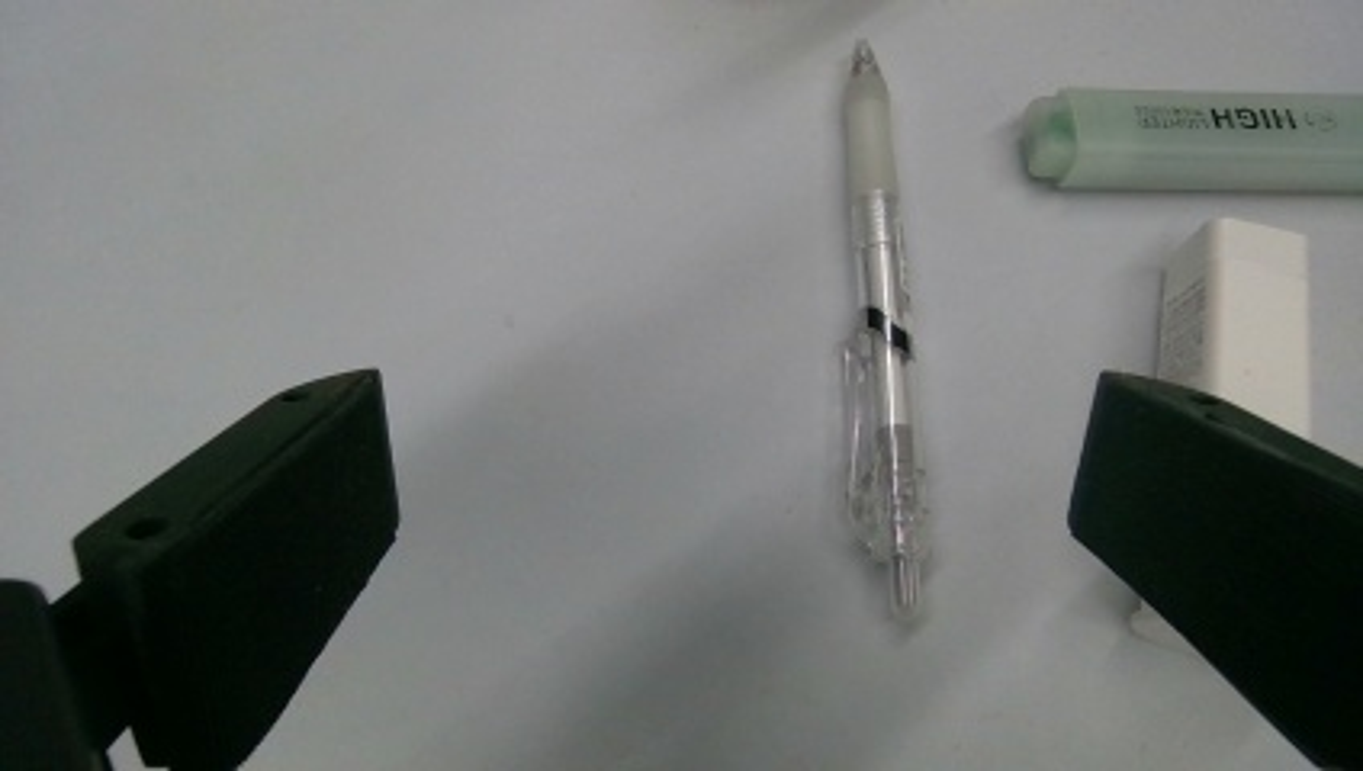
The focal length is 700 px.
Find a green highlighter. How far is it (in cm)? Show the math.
Location: (1110, 139)
Opposite edges: (1192, 186), (1193, 93)
Size in pixels = sqrt((1193 - 1192)^2 + (186 - 93)^2) = 93 px
Actual size ≈ 2.3 cm
Depth = focal length * actual size / size in pixels = 700 * 2.3 / 93 = 17.3 cm
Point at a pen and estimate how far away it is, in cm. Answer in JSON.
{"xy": [888, 505], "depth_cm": 15.0}
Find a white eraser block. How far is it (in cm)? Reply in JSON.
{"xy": [1236, 297], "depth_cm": 14.2}
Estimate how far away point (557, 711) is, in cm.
13.8
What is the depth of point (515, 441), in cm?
16.0
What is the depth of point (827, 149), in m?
0.187
